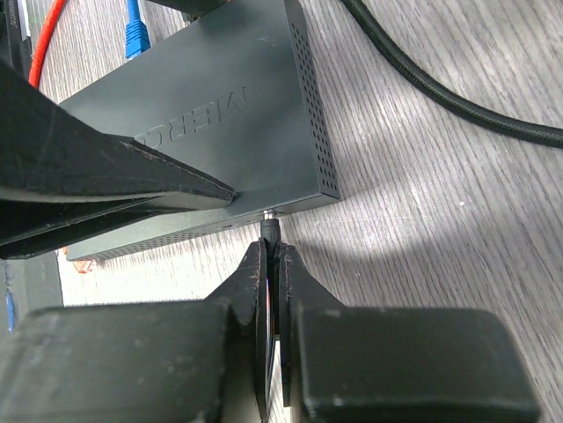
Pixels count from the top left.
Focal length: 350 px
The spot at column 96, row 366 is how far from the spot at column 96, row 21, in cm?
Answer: 28.5 cm.
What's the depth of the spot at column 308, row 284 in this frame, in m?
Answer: 0.097 m.
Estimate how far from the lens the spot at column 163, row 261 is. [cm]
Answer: 19.5 cm.
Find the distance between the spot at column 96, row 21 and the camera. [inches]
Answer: 9.6 in.
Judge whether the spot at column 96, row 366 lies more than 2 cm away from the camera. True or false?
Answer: True.
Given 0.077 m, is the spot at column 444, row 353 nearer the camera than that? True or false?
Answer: True.
